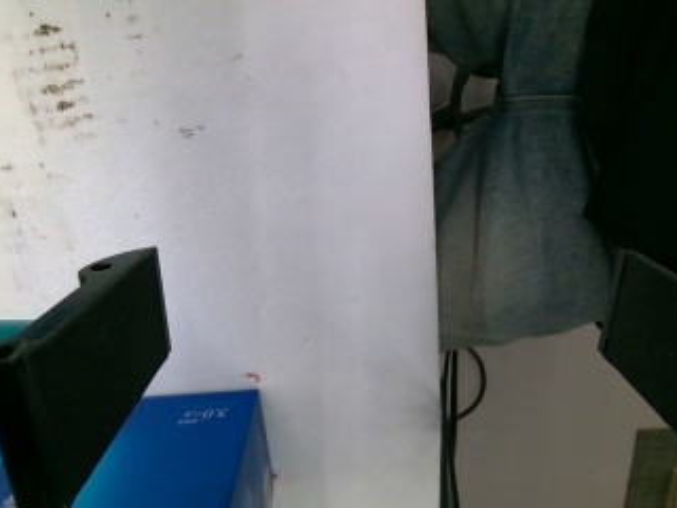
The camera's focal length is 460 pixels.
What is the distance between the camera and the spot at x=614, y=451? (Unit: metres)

Somewhere near 1.222 m.

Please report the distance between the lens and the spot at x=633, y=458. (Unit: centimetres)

123.0 cm, roughly.

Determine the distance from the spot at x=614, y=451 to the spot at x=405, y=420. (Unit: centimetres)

About 116.4 cm.

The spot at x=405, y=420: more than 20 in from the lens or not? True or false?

False.

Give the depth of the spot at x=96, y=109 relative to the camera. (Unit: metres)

I'd estimate 0.304 m.

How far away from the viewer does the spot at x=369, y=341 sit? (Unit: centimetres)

I'd say 35.4 cm.

